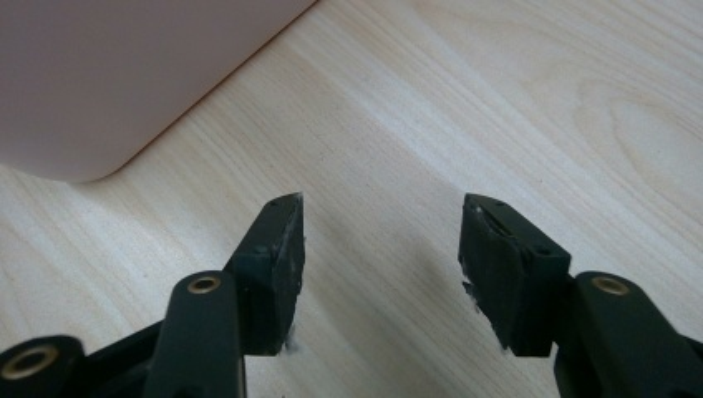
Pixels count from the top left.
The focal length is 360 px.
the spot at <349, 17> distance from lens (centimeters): 15
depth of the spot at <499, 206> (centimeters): 9
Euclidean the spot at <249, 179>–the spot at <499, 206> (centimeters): 8
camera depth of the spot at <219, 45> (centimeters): 13
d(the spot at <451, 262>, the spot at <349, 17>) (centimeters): 11
